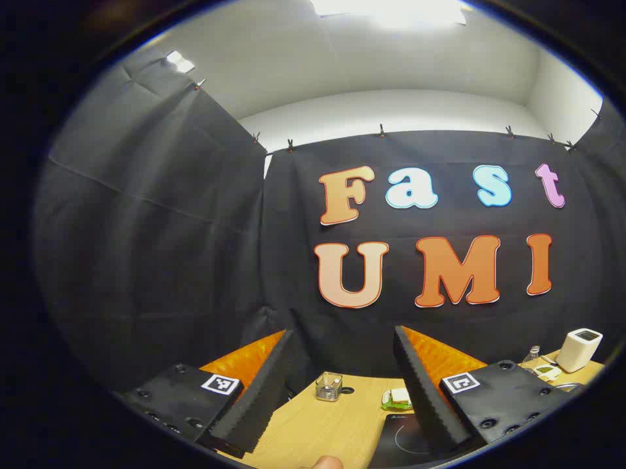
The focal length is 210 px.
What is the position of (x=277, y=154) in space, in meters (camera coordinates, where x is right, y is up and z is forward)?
(-0.232, 0.562, 1.194)

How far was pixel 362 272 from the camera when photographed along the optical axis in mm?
827

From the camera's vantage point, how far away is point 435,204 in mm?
759

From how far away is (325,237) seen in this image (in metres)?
0.94

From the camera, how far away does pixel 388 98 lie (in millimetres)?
1475

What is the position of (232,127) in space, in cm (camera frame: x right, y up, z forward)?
(-40.6, 58.0, 83.0)

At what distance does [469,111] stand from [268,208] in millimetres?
1897

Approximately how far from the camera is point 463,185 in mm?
717

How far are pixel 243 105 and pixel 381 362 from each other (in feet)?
9.13

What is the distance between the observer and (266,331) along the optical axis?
0.89 m

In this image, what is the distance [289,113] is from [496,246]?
89.86 inches

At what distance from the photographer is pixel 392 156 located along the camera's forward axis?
91.7 centimetres

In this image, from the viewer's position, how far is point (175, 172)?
549 millimetres

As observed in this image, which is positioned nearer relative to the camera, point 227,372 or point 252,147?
point 227,372

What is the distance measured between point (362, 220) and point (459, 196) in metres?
0.46

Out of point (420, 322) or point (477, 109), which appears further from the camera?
point (477, 109)

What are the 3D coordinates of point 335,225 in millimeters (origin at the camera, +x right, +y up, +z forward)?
(101, 45, 939)

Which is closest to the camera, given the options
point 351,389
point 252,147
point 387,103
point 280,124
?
point 351,389

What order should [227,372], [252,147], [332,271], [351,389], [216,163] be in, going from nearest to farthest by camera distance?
[227,372]
[351,389]
[216,163]
[332,271]
[252,147]

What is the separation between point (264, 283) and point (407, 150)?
1.02 m

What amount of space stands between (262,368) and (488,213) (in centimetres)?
95.2

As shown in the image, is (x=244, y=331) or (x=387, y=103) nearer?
(x=244, y=331)

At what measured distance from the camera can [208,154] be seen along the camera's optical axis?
0.70 metres
